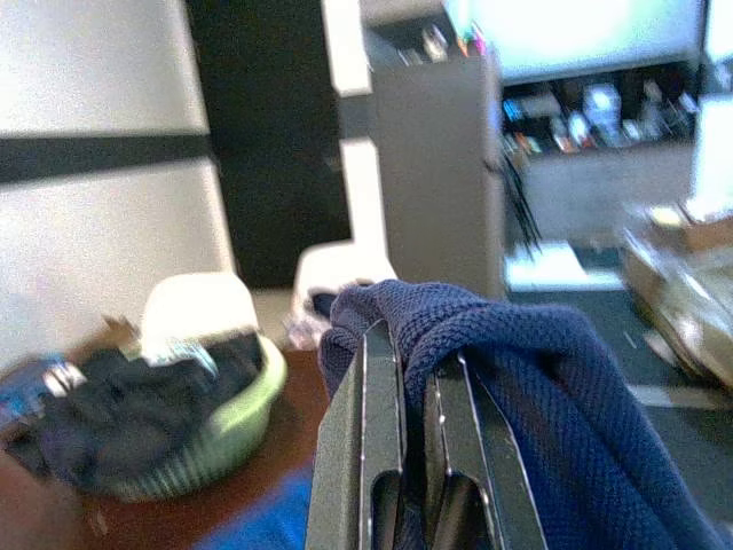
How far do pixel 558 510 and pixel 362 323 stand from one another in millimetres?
67

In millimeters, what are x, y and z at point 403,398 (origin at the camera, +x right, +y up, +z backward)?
(6, -22, -82)

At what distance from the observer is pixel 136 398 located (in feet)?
1.559

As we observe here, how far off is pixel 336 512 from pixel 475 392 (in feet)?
0.107

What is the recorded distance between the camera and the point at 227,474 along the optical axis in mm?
487

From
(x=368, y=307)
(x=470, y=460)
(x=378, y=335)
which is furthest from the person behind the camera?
(x=368, y=307)

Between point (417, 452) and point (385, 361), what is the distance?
0.056 feet

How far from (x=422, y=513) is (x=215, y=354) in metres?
0.524

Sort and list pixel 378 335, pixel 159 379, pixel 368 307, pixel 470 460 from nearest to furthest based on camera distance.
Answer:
1. pixel 470 460
2. pixel 378 335
3. pixel 368 307
4. pixel 159 379

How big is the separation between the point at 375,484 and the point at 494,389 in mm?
34

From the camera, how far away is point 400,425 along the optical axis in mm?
74

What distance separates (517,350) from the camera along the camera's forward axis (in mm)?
90

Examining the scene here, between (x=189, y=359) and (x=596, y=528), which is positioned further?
(x=189, y=359)

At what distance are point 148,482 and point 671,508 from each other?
490mm

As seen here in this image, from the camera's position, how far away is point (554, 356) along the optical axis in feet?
0.302

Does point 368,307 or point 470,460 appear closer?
point 470,460

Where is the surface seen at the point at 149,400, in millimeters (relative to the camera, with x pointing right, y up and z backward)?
(-225, -130, -477)

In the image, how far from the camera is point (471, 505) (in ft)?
0.222

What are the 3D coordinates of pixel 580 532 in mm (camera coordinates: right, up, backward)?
(41, -51, -91)

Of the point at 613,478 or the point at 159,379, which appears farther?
the point at 159,379

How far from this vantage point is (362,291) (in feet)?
0.458

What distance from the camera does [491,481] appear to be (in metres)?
0.066

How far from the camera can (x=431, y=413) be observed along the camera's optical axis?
7.8 centimetres
